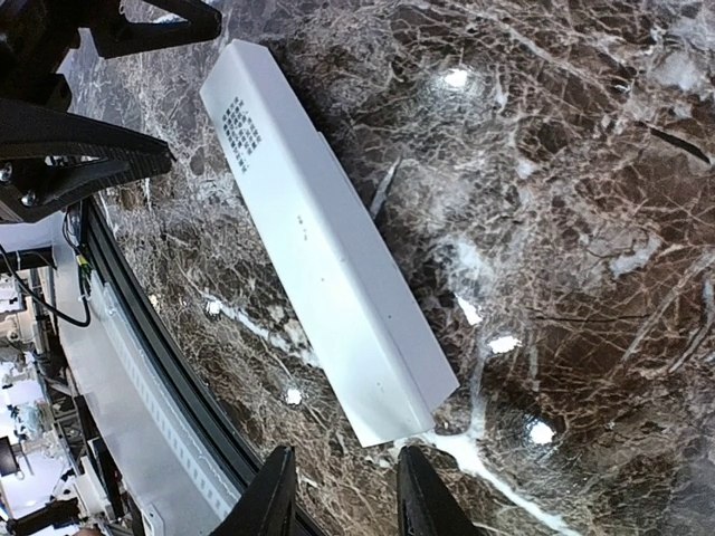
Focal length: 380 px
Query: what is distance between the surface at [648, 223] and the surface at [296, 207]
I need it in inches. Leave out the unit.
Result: 3.9
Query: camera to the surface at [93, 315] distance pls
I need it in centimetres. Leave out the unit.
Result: 40.7
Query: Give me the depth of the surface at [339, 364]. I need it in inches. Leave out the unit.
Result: 4.4
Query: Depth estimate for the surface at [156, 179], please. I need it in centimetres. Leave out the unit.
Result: 23.3
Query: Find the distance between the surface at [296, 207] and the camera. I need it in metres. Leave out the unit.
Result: 0.113
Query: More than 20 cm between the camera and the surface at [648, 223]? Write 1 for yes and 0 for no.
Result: 0
